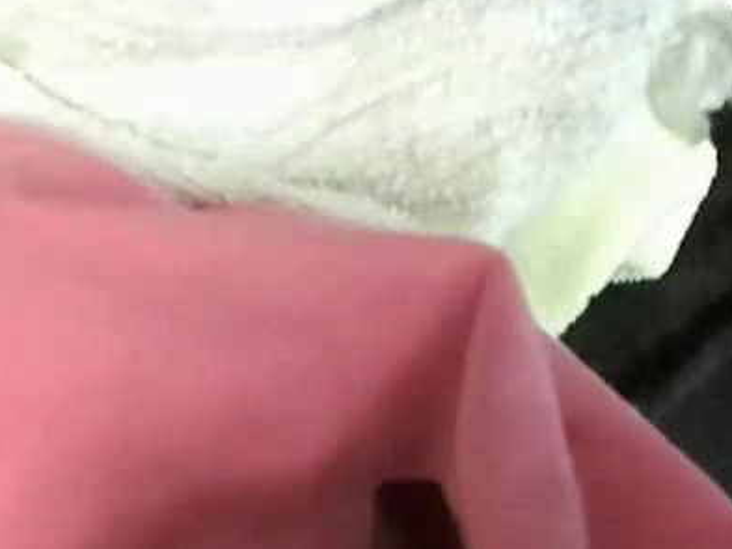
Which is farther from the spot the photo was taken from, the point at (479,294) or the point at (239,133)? point at (239,133)
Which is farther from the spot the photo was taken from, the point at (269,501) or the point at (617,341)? point at (617,341)
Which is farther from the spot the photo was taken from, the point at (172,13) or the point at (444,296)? point at (172,13)
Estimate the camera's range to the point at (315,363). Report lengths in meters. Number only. 0.166
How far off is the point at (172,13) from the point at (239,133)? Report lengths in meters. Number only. 0.022
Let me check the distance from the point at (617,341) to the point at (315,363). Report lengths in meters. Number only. 0.195
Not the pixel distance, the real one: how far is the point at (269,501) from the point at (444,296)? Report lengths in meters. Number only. 0.033
